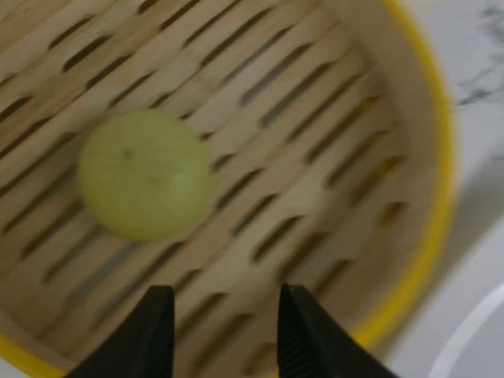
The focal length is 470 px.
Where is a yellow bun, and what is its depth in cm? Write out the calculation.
Location: (145, 174)
Endpoints: (77, 189), (210, 162)
Span in pixels = sqrt((210 - 77)**2 + (189 - 162)**2) = 136 px
Actual span ~ 5.9 cm
Depth = focal length * actual span / span in pixels = 470 * 5.9 / 136 = 20.4 cm
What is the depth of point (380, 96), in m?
0.23
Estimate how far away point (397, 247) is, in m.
0.21
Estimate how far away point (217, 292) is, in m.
0.21
